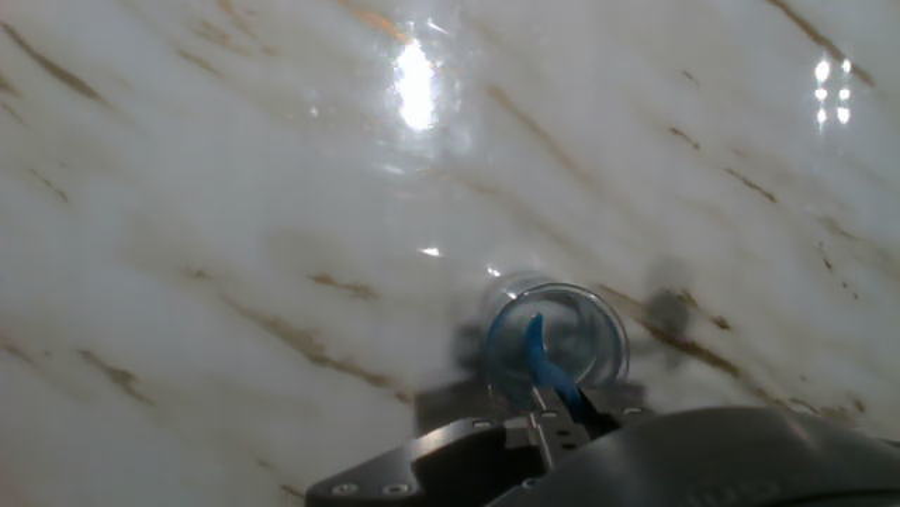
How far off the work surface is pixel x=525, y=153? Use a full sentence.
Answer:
Relative to the work surface, the height of pixel x=525, y=153 is 0.0 centimeters.
